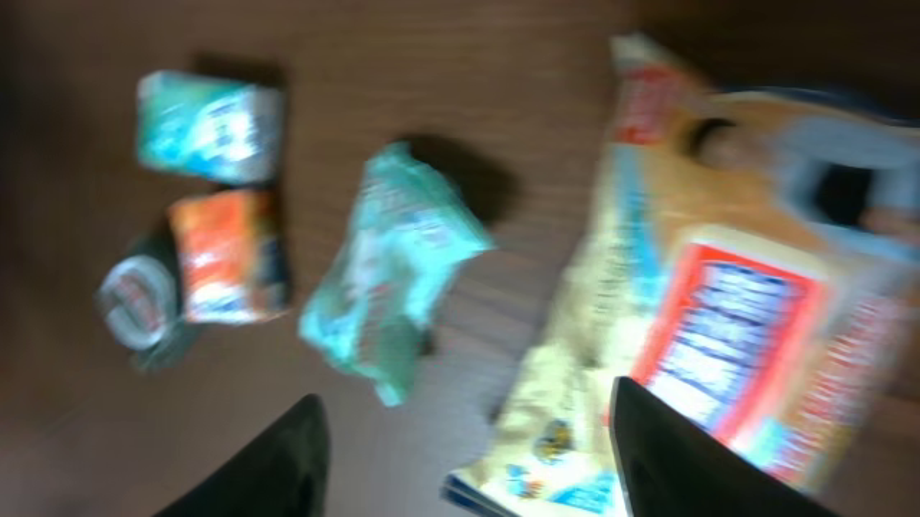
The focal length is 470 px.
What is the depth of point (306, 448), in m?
0.082
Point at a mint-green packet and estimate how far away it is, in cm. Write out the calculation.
Position in the image: (417, 234)
Edges: (336, 367), (444, 179)
Size in the image = sqrt((444 - 336)^2 + (367 - 179)^2) = 217 px
Real size ≈ 10.2 cm
Depth = focal length * real size / size in the image = 470 * 10.2 / 217 = 22.1 cm
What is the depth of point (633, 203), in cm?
15.9
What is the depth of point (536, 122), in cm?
21.6
